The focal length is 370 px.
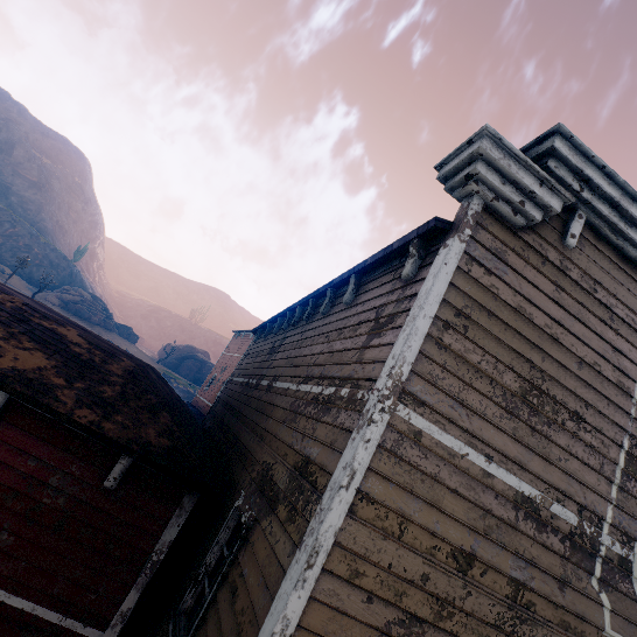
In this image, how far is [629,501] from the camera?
4453 mm

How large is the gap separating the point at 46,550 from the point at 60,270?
6249cm

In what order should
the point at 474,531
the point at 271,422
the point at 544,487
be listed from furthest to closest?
1. the point at 271,422
2. the point at 544,487
3. the point at 474,531

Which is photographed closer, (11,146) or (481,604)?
(481,604)

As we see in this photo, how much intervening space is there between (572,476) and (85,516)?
6019mm

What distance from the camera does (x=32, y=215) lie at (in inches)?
2358

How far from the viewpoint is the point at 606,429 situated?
4.48 metres

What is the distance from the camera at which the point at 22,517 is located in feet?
15.8

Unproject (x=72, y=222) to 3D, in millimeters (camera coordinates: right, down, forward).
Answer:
(-48401, -18997, 71826)

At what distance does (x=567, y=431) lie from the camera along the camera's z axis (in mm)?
4286

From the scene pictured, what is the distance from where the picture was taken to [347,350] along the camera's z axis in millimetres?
5049

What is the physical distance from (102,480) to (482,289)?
5.51m

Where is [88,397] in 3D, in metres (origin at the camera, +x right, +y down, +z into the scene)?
(-3.41, 1.16, 5.49)

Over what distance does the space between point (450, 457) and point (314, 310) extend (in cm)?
498

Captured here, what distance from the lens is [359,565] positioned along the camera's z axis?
3.27 meters

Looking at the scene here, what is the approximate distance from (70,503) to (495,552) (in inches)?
204

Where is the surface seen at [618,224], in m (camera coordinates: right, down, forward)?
(3.82, -1.20, 4.79)

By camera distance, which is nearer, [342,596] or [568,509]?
[342,596]

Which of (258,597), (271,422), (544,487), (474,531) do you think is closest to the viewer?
(258,597)

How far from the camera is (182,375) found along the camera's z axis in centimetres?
5767

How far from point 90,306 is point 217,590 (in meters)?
54.6

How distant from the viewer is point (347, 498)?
328 centimetres

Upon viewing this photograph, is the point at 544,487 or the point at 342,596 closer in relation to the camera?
the point at 342,596
